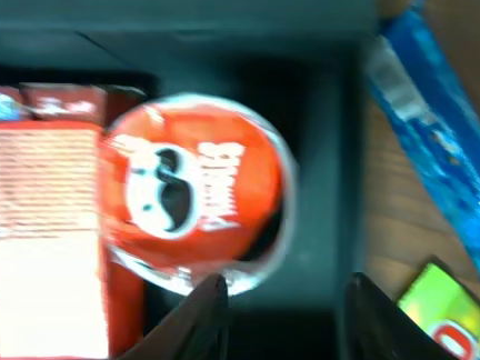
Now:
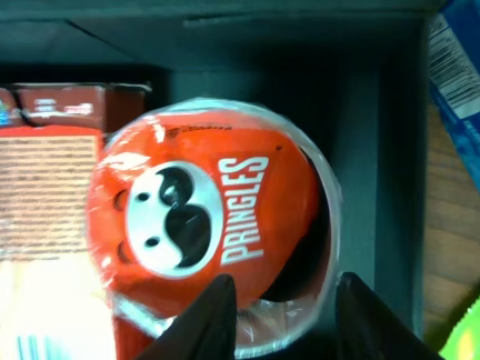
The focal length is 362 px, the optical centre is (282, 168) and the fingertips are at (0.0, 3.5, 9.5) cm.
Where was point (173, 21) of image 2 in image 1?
[166, 36]
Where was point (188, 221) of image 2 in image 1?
[176, 193]
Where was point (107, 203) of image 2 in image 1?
[110, 176]
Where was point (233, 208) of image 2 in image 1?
[213, 185]
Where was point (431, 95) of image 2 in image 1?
[377, 100]
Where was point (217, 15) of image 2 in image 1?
[203, 31]
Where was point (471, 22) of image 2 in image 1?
[408, 44]
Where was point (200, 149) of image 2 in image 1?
[187, 135]
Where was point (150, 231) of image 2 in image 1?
[145, 199]
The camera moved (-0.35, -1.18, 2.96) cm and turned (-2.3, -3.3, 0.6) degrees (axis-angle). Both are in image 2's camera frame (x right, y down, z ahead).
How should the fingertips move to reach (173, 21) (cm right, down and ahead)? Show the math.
In image 1: (166, 36)
Lens distortion: small, but the parallax is too slight for a reliable depth
Estimated depth ≈ 12.4 cm
Right of the camera = (x - centre x) · depth / focal length = (173 - 282) · 12.4 / 362 = -3.7 cm
Down from the camera = (y - centre y) · depth / focal length = (21 - 168) · 12.4 / 362 = -5.0 cm
Offset = (right, down, depth) - fingertips = (-3.7, -5.0, 12.4) - (0.0, 3.5, 9.5) = (-3.7, -8.5, 2.9) cm
If I closed now, would that point be between the fingertips? no
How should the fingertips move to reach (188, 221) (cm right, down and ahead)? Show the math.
In image 1: (176, 193)
Lens distortion: small
Without the rotation = (176, 193) rotated by (2.3, 3.3, -0.6) degrees = (199, 179)
Shift in y = 179 - 221 = -42 px
Pixels from centre = 179 - 168 = 11 px
Depth = (focal length · move down - pixels from centre · move ahead) / shift = (362 · (-1.18) - 11 · 2.96) / (-42) = (-427.16 - 32.56) / (-42) = -459.72 / (-42) = 10.9 cm
Right of the camera = (x - centre x) · depth / focal length = (188 - 282) · 10.9 / 362 = -2.8 cm
Down from the camera = (y - centre y) · depth / focal length = (221 - 168) · 10.9 / 362 = 1.6 cm
Offset = (right, down, depth) - fingertips = (-2.8, 1.6, 10.9) - (0.0, 3.5, 9.5) = (-2.8, -1.9, 1.4) cm
If I closed now, would that point be between the fingertips? no
